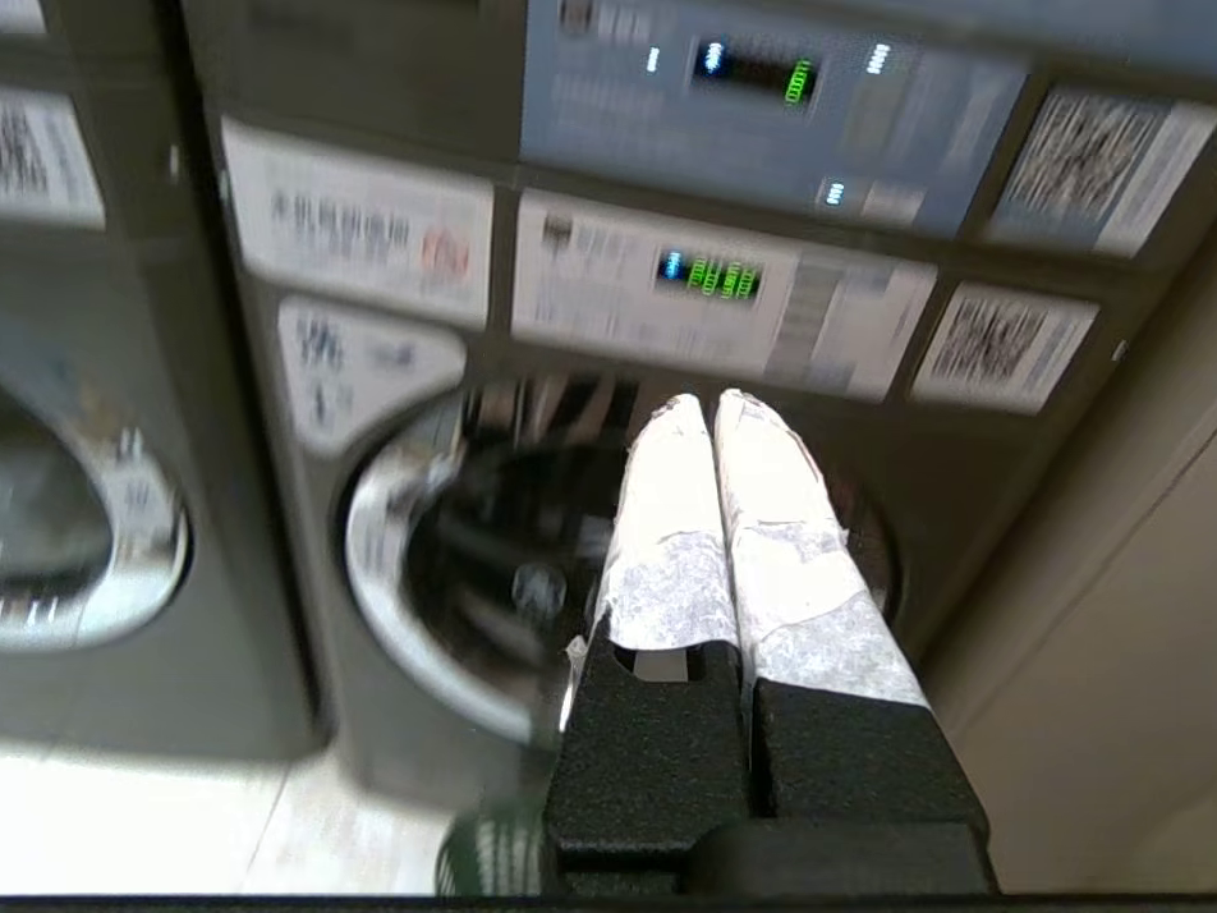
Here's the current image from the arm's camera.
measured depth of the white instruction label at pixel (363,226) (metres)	0.569
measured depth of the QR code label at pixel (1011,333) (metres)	0.584
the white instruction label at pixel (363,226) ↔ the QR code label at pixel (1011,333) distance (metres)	0.456
